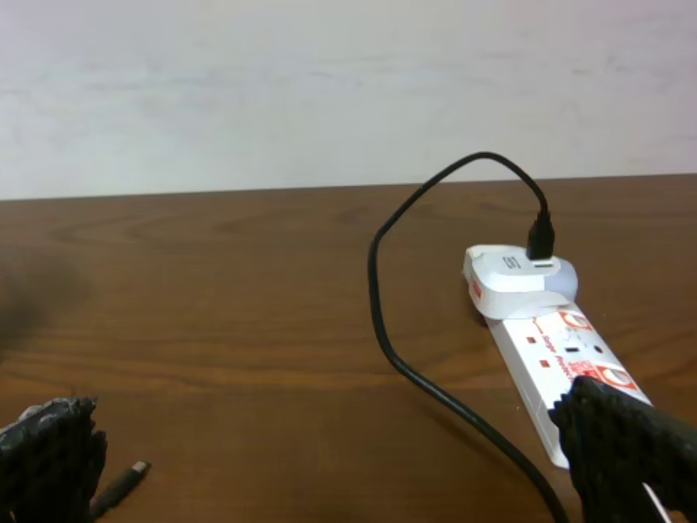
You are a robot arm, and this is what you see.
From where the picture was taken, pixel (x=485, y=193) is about 576mm away.
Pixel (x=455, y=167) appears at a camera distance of 594mm.
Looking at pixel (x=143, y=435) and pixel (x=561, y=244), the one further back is pixel (x=561, y=244).
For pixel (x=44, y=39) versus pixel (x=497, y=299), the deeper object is pixel (x=44, y=39).
